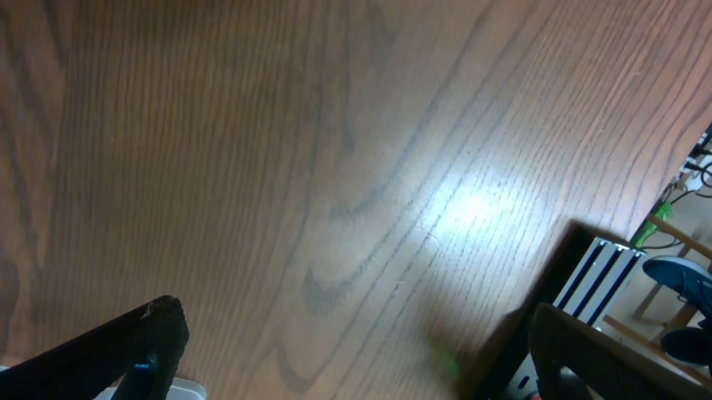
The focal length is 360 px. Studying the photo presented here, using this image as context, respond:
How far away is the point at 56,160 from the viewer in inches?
9.11

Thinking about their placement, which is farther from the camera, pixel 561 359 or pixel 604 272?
pixel 604 272

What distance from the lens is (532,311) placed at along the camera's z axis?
0.328 m

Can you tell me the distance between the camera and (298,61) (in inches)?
9.07

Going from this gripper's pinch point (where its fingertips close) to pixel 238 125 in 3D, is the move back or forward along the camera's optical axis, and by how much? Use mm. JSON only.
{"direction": "forward", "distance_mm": 144}

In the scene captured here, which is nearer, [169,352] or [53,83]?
[169,352]

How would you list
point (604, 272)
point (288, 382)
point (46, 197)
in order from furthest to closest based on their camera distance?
1. point (288, 382)
2. point (604, 272)
3. point (46, 197)

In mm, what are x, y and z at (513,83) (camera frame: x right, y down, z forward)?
(114, -82, 255)

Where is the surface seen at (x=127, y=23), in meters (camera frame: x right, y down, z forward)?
(-0.132, -0.103, 0.210)

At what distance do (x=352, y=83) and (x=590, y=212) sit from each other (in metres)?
0.230

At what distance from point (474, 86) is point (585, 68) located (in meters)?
0.085

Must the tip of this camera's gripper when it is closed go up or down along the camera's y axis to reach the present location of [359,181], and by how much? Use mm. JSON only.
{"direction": "up", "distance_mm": 47}

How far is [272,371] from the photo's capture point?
0.319 m

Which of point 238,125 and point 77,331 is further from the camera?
point 77,331

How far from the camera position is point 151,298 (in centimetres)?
27.7

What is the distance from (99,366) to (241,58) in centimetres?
20.0

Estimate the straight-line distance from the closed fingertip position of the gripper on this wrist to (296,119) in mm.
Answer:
177

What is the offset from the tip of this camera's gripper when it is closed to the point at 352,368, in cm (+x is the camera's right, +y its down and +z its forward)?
(0.0, 12.2, 23.6)

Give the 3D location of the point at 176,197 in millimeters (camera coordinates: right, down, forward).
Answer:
(-123, -1, 251)

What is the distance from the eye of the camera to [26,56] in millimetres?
209

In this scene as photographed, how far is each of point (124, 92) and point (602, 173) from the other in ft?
1.169

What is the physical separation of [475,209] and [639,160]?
143mm

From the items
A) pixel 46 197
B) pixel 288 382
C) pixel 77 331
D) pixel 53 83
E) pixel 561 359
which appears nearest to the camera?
pixel 561 359

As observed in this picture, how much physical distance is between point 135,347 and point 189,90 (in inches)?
7.51

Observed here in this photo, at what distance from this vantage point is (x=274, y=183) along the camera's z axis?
0.257 m

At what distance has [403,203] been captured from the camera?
27.7cm

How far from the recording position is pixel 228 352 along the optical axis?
305mm
